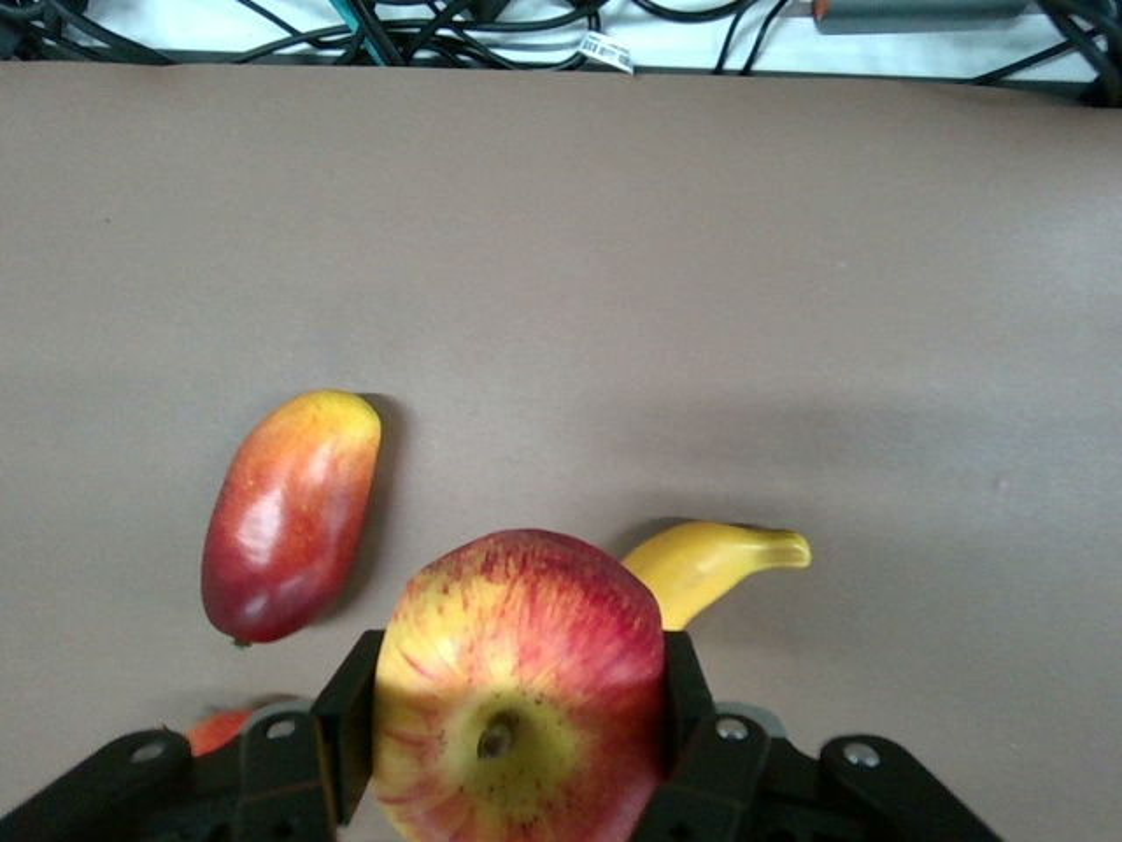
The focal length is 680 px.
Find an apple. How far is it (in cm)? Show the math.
Pixel: (519, 670)
Edge pixels: (376, 685), (661, 685)
Span in pixels = 661 - 376 = 285 px
Actual span ~ 5.8 cm
Depth = focal length * actual span / span in pixels = 680 * 5.8 / 285 = 13.8 cm
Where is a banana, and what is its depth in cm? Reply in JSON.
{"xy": [691, 562], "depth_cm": 29.8}
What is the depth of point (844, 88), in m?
0.328
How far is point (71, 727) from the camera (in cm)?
34.9
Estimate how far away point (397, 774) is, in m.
0.132
